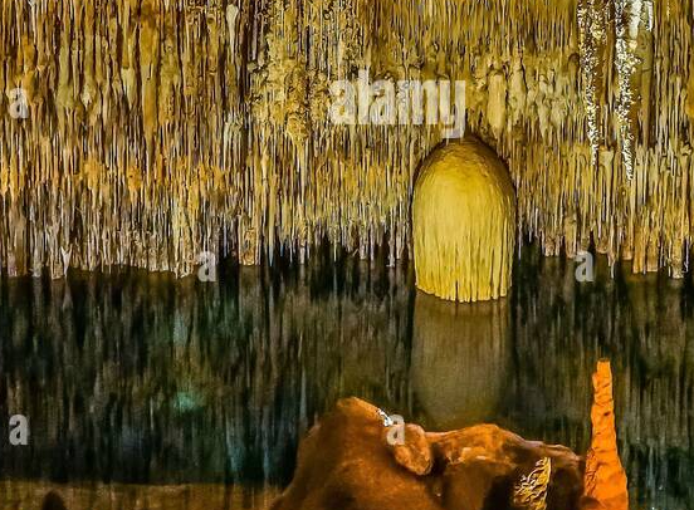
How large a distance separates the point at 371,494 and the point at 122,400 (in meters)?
2.31

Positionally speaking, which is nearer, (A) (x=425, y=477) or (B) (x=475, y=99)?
(A) (x=425, y=477)

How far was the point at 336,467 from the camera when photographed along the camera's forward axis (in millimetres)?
5323

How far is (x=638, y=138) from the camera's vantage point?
25.1ft

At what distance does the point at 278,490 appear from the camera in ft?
19.8

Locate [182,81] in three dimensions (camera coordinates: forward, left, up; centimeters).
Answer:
(712, 119, 127)

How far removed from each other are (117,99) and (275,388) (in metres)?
2.36

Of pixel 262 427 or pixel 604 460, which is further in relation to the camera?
pixel 262 427

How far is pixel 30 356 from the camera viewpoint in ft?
23.2

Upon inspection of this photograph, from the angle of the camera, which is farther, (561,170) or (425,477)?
(561,170)

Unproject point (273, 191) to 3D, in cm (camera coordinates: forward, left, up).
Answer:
(785, 58, 52)

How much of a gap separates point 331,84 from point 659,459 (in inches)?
142

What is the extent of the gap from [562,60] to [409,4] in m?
1.33

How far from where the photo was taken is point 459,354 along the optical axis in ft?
23.8

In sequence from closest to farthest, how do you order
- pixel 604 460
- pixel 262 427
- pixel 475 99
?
pixel 604 460 < pixel 262 427 < pixel 475 99

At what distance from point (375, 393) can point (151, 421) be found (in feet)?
4.92

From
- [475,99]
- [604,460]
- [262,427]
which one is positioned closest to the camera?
[604,460]

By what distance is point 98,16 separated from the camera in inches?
259

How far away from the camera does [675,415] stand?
6.45m

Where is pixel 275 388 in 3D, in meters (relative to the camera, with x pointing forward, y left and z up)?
(6.89, 0.48, -0.91)

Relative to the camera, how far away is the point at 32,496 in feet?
19.2

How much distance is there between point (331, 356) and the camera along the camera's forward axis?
290 inches

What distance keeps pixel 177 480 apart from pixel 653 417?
303 cm
